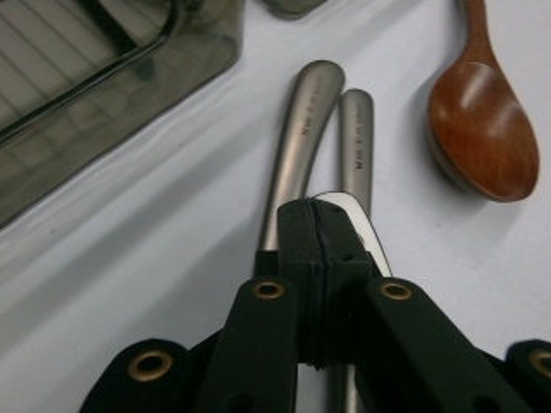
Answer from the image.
(1) Please report the distance between the lens and the wooden spoon @ (482, 129). Use millimeters. A rough figure will do. Number only.
Solution: 132
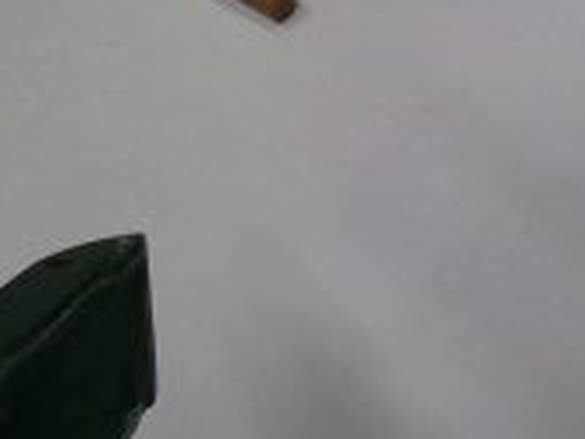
(2) Please report the distance between the lens and the spot at pixel (167, 254). Use millimeters. A rough figure will do. Number only.
Solution: 162
